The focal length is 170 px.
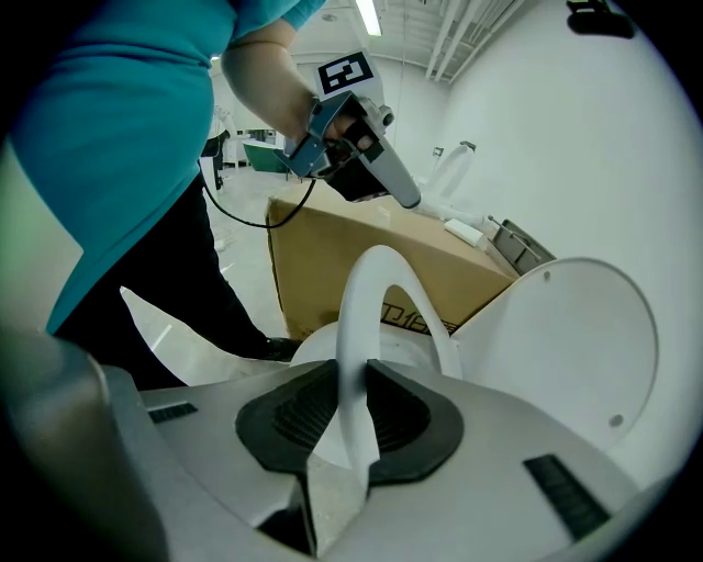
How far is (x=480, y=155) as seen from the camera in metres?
0.894

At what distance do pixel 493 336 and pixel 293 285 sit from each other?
531mm

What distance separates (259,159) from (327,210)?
13.690 feet

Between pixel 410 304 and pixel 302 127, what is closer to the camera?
pixel 302 127

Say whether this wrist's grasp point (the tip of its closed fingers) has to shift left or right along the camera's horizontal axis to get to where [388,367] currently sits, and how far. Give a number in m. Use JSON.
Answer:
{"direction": "right", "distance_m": 0.029}

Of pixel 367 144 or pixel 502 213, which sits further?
pixel 502 213

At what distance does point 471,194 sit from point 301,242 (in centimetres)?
126.0

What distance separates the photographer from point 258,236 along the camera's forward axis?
1326mm

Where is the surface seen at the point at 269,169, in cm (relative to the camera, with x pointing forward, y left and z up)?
(308.3, 187.3, 242.9)

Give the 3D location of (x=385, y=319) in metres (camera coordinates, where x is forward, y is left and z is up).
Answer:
(0.476, -0.094, -0.125)

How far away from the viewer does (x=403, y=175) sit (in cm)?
15.4

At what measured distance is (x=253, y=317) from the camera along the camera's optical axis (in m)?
0.796

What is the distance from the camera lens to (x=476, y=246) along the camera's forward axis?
15.82 inches

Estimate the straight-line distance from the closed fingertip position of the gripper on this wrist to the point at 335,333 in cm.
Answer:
31.9

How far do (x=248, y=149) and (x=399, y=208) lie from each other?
4.311 meters

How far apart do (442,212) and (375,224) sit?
1.219ft

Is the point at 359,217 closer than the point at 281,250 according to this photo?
Yes

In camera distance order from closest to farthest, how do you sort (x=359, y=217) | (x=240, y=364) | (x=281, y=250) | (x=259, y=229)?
(x=359, y=217)
(x=281, y=250)
(x=240, y=364)
(x=259, y=229)

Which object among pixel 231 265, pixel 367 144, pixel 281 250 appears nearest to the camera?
pixel 367 144

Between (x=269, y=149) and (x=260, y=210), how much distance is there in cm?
238.5

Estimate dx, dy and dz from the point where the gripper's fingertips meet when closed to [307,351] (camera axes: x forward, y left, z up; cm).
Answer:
(25.5, 10.2, -12.1)

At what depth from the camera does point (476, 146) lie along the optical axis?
964 millimetres

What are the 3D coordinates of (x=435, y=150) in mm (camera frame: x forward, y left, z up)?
(1953, -1222, 1893)

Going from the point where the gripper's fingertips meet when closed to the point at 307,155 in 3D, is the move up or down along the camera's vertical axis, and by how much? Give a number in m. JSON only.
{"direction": "up", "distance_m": 0.201}

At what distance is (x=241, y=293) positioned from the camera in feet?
2.901

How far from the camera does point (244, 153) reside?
3014 mm

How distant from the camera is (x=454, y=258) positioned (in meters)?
0.305
